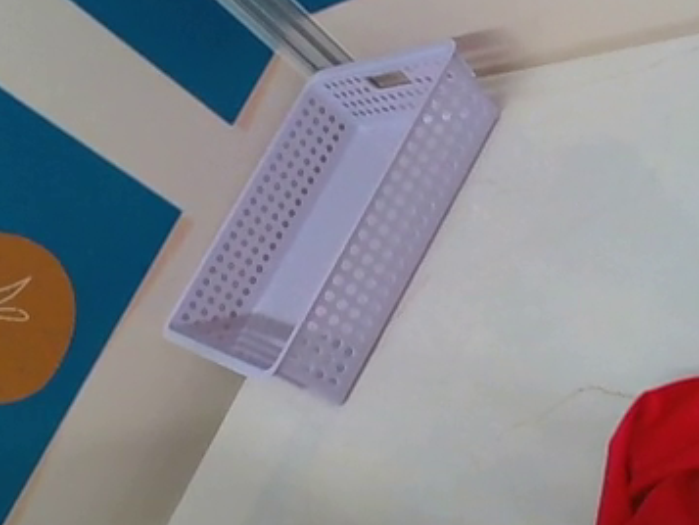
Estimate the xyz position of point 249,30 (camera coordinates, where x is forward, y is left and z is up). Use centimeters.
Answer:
(85.3, 10.7, 24.6)

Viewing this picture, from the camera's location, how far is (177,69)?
0.81m

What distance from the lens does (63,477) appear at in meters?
0.75

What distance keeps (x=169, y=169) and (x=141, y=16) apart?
14.9 centimetres

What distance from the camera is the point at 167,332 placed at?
30.75 inches

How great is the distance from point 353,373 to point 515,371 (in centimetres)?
16.5

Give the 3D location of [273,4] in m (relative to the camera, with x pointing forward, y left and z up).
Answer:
(0.841, 0.080, 0.269)

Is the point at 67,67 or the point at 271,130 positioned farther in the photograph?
the point at 271,130

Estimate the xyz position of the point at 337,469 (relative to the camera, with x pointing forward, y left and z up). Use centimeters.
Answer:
(61.0, 1.0, -16.7)

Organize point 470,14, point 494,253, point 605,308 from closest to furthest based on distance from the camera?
1. point 605,308
2. point 494,253
3. point 470,14

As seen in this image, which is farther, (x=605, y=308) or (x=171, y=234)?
(x=171, y=234)

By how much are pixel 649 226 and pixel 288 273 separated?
0.42 metres

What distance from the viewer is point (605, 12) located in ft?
2.04

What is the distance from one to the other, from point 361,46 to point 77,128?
307mm

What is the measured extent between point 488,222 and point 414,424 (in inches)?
7.21

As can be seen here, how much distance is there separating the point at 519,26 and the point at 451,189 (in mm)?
151

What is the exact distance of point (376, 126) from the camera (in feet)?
2.84

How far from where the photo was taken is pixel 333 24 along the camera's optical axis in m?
0.84

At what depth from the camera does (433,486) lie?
52.5 cm

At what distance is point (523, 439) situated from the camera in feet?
1.61

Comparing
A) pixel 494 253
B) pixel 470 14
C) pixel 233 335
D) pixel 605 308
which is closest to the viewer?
pixel 605 308

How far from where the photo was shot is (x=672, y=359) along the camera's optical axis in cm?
44.6
